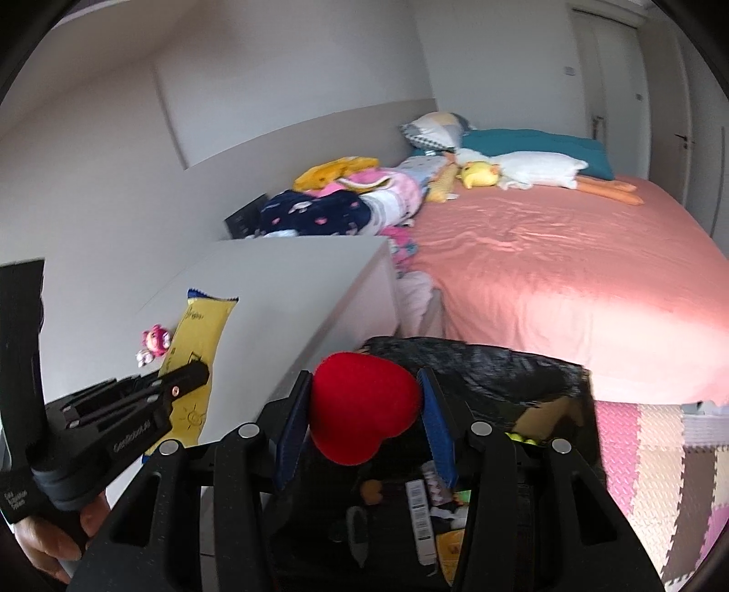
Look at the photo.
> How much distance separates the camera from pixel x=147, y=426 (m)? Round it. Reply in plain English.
The z-distance from the camera to pixel x=147, y=426 is 0.09 metres.
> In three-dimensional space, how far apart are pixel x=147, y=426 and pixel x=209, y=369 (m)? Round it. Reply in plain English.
The Euclidean distance from pixel x=147, y=426 to pixel x=209, y=369 measures 0.09 metres.
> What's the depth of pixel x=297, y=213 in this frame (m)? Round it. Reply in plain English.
Pixel x=297, y=213 sits 0.63 metres from the camera.
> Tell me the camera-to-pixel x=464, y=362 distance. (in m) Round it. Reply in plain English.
Looking through the camera, pixel x=464, y=362 is about 0.35 metres away.
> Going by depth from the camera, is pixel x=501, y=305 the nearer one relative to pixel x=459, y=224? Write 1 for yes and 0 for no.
1
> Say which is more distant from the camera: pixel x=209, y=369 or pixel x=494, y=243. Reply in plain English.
Measured from the camera, the farther of pixel x=209, y=369 and pixel x=494, y=243 is pixel x=494, y=243.
